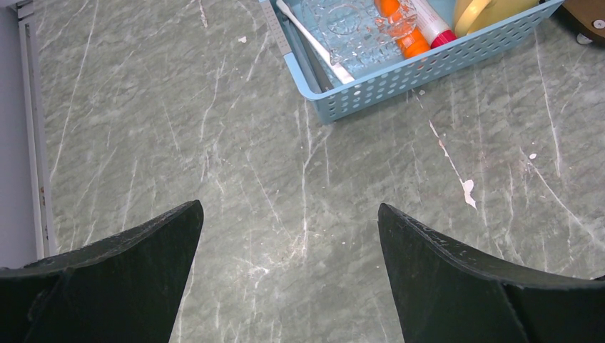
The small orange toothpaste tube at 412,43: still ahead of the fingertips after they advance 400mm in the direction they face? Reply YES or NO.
NO

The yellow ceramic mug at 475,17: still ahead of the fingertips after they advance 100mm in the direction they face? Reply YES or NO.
YES

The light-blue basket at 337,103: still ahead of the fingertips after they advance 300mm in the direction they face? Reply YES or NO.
NO

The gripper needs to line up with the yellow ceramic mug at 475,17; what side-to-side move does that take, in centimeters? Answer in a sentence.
The off-center distance of the yellow ceramic mug at 475,17 from the gripper centerline is 17.4cm right.

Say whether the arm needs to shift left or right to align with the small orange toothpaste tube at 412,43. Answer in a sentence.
In this image, the small orange toothpaste tube at 412,43 sits on the gripper's right.

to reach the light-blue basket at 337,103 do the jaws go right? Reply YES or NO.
YES

